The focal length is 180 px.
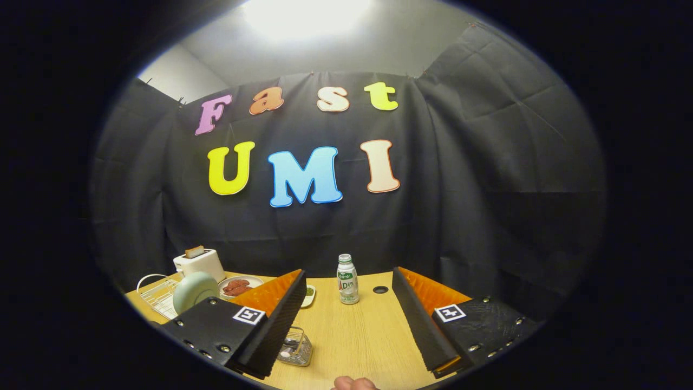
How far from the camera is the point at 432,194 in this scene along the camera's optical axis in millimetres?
810

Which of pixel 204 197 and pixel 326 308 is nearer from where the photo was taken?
pixel 326 308

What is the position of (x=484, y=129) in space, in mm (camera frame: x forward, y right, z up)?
(540, 575, 361)

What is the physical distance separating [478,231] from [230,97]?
1620 mm

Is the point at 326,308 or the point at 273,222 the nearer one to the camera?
the point at 326,308

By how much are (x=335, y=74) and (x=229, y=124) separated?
0.74 meters

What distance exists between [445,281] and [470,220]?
37.0 centimetres

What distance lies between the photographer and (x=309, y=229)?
79.5 centimetres

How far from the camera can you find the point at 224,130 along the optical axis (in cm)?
74.2

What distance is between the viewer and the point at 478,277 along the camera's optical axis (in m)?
0.56

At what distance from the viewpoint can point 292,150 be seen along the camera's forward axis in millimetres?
793

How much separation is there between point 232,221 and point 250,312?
0.87 metres

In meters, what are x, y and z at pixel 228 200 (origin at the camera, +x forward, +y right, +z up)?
(0.744, -0.623, 0.008)

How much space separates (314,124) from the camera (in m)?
0.81

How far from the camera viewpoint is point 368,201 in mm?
825

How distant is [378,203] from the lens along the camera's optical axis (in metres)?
0.83
